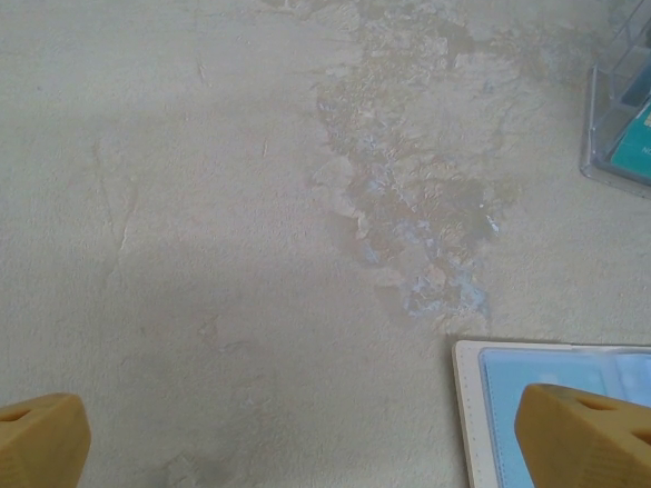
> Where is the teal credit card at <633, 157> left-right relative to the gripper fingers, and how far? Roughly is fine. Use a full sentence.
The horizontal offset in the image from the tool tip to the teal credit card at <633, 157> is 19 centimeters right.
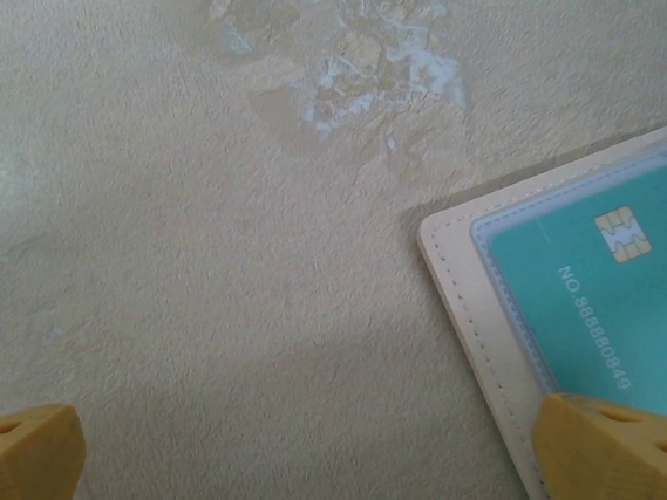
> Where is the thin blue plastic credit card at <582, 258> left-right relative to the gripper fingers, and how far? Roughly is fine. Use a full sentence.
The horizontal offset in the image from the tool tip to the thin blue plastic credit card at <582, 258> is 6 centimeters right.
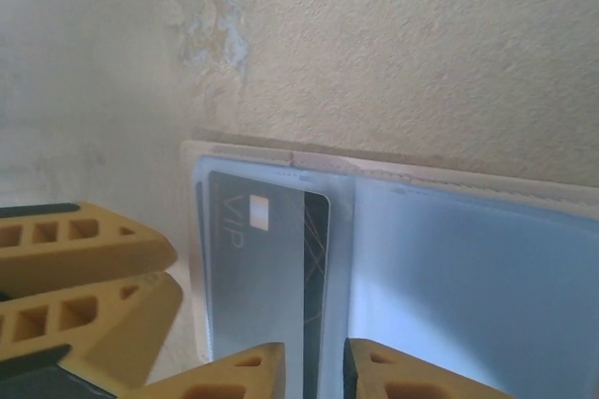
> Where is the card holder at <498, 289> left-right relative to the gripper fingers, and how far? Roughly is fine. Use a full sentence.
The horizontal offset in the image from the tool tip to the card holder at <498, 289> is 4 centimeters right.
